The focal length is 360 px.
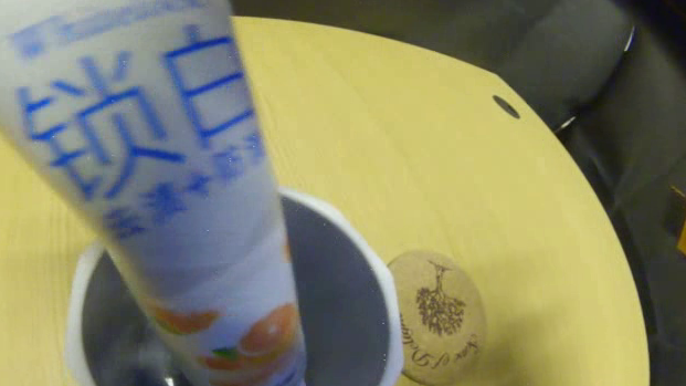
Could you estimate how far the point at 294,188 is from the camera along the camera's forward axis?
252mm

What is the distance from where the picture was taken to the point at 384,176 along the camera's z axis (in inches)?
11.69

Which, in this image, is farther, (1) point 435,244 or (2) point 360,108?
(2) point 360,108

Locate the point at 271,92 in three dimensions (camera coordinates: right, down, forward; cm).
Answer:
(-5.8, -10.8, 31.6)

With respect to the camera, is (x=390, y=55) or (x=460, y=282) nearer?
(x=460, y=282)

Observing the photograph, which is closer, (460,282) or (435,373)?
(435,373)

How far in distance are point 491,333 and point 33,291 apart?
327 millimetres

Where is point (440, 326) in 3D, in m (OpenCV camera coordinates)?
(0.075, 0.098, 0.229)

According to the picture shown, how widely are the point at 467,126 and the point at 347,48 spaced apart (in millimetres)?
182

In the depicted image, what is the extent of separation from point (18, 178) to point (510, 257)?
0.419 meters

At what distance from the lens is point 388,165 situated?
308 millimetres

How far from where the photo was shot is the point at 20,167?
6.97 inches

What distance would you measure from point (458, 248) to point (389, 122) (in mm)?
151

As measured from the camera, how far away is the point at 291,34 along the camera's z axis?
41.5cm

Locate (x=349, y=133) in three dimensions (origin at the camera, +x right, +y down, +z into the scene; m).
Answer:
(0.009, -0.060, 0.315)

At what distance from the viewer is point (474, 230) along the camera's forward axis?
308 millimetres

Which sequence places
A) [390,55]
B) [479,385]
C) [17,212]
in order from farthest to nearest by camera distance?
[390,55], [479,385], [17,212]

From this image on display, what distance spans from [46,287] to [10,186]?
0.098 m

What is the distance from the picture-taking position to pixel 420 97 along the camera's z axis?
418 millimetres

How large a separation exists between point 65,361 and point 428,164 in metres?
0.334

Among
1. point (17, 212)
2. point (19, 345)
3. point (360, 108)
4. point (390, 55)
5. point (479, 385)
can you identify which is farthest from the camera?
point (390, 55)

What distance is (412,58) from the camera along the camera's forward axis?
1.651ft

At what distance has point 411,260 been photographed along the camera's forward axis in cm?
25.2
